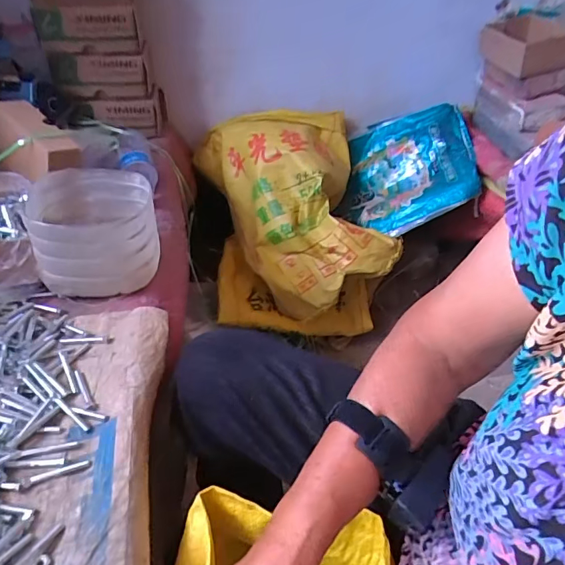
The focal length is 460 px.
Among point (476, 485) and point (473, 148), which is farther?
point (473, 148)

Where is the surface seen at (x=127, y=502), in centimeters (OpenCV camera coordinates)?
(-13.7, 19.5, 40.4)

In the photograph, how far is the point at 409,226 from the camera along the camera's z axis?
39.34 inches

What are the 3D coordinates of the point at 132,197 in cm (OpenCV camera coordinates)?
(-21.6, -12.2, 65.8)

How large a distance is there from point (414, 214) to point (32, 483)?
848mm

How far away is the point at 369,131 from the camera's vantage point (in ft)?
3.712

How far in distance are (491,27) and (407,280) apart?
0.616m

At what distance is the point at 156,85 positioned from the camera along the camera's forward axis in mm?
1032

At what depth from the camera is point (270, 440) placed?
46.4 centimetres

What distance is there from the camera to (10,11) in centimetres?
88.0

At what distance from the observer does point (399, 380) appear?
0.380 meters

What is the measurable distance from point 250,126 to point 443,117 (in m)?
0.440

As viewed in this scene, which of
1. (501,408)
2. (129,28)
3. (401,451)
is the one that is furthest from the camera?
(129,28)

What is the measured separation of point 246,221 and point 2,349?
2.011 ft

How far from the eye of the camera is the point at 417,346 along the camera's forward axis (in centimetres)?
38.6

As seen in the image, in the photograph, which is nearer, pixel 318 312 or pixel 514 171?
pixel 514 171

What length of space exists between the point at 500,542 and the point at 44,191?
2.096 feet

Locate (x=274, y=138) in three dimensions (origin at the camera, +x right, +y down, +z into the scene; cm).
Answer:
(-1.8, -31.6, 100.1)

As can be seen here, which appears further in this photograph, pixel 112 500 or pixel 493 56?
pixel 493 56

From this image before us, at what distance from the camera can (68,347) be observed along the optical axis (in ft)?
1.765

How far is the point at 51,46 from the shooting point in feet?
2.780

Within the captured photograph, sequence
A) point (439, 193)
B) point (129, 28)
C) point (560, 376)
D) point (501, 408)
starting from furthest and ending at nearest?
point (439, 193) → point (129, 28) → point (501, 408) → point (560, 376)

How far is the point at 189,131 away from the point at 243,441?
0.983m
